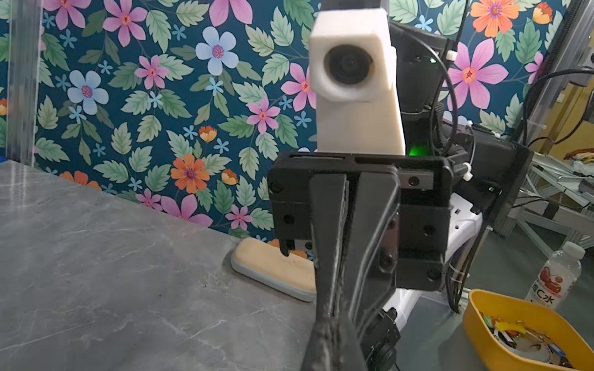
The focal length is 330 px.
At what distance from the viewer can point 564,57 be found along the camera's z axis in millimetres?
543

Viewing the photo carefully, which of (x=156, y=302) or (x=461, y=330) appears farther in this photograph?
(x=461, y=330)

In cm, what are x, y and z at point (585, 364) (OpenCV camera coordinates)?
(55.9, 32.2, 61.7)

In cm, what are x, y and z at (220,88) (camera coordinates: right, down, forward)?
(-15.9, -19.6, 71.1)

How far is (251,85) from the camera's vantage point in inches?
27.48

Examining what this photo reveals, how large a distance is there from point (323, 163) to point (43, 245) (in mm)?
598

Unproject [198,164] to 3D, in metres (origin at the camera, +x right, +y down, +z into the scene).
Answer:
(-0.218, -0.048, 0.784)

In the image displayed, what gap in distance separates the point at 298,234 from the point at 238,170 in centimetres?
58.9

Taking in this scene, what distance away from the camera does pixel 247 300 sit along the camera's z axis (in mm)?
615

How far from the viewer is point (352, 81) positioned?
0.487 feet

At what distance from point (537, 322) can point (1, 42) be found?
1226 mm

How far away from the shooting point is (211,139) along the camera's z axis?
2.486 ft

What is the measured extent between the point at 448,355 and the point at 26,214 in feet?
2.599

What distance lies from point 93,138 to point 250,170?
35.3 centimetres

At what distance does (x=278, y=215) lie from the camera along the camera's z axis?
0.200m

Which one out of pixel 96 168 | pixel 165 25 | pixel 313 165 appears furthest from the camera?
pixel 96 168

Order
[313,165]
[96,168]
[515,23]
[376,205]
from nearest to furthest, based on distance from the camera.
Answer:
[376,205]
[313,165]
[515,23]
[96,168]

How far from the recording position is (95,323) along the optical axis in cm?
51.5

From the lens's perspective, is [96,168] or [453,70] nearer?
[453,70]

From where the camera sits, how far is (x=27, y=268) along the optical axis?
561mm

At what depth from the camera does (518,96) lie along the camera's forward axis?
608 mm

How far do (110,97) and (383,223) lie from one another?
2.525ft

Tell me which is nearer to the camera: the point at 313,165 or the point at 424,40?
the point at 313,165
